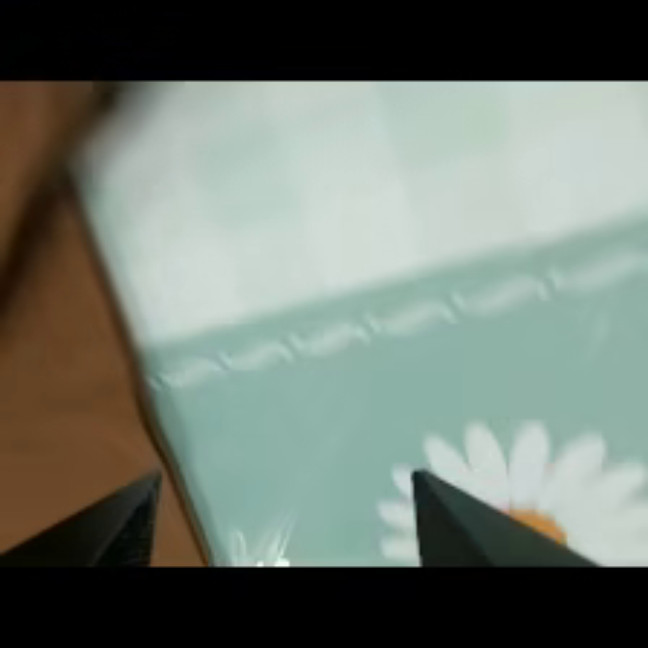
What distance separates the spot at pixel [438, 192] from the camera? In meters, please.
0.267 meters
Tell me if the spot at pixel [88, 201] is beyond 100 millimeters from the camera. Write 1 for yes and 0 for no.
1
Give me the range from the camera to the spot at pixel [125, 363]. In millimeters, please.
347 millimeters
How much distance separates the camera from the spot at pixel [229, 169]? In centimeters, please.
29.2 centimeters
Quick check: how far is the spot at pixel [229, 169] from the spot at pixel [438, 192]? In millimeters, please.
91 millimeters
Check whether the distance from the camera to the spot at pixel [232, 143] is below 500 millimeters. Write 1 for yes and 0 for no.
1
